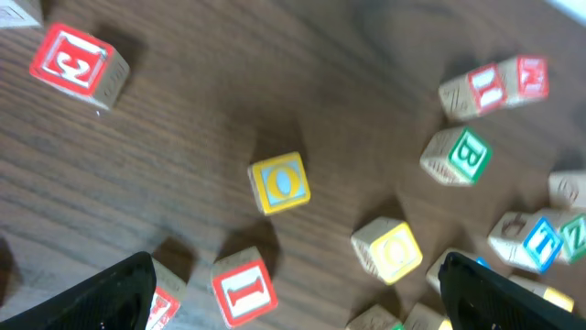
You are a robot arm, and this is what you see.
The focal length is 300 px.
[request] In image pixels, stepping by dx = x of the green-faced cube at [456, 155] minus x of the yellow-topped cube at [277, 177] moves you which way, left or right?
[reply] Right.
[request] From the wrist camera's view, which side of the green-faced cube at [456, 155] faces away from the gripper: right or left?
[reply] Right.
